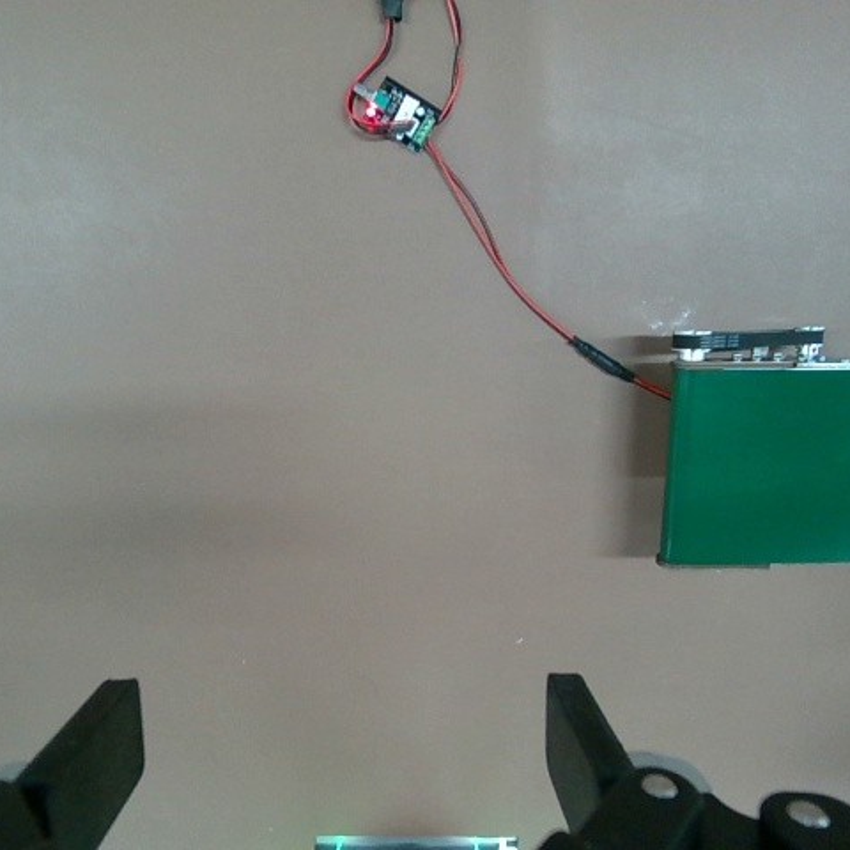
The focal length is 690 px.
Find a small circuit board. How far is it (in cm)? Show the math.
Location: (399, 105)
Edge pixels: (374, 97), (430, 132)
Size in the image = sqrt((430 - 374)**2 + (132 - 97)**2) = 66 px
True size ~ 4.8 cm
Distance = focal length * true size / size in the image = 690 * 4.8 / 66 = 50.2 cm
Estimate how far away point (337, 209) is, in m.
0.533
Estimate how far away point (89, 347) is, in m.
0.560
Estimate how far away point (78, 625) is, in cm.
61.6
